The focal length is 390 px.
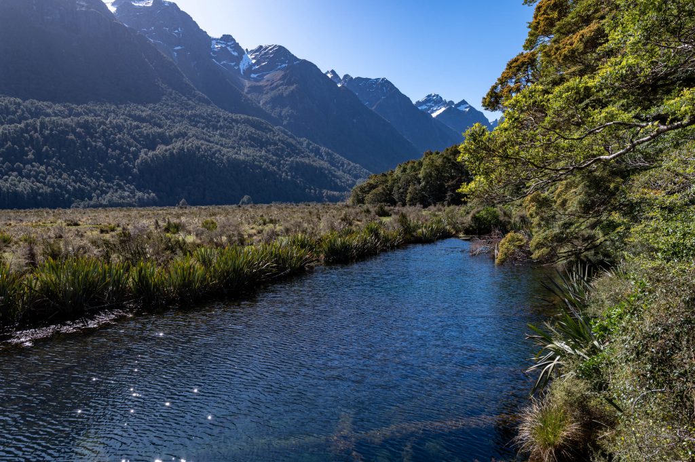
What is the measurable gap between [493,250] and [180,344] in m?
20.8

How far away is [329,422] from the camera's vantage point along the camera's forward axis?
685cm

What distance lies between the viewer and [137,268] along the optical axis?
13.5 meters

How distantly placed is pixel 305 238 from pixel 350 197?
1947 inches

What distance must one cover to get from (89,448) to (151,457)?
3.44 ft

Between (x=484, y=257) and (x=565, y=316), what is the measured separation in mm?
17480

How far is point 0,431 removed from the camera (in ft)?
20.7

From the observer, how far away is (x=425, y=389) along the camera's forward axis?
7.95m

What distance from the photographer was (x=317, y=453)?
237 inches

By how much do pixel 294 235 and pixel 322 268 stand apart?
3036 millimetres

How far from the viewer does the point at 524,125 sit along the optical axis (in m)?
9.58

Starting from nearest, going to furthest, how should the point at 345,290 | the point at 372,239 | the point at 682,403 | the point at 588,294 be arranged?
the point at 682,403, the point at 588,294, the point at 345,290, the point at 372,239

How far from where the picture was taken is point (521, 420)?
21.9 feet

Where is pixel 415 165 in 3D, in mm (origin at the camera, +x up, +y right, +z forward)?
(10948, 11230, 65250)

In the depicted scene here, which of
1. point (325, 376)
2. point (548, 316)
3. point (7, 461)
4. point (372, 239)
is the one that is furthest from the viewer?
point (372, 239)

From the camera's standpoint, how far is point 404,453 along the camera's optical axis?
237 inches

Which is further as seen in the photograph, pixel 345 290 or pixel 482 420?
pixel 345 290

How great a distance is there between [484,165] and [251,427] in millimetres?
7416

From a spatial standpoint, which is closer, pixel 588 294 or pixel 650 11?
pixel 650 11

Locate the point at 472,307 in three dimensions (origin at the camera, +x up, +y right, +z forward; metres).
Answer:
(-2.68, 4.36, 13.73)

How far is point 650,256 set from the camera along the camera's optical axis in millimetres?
6762

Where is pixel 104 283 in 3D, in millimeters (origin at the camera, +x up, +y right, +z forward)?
(-1687, -7831, 12664)

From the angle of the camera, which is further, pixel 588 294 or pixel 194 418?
pixel 588 294
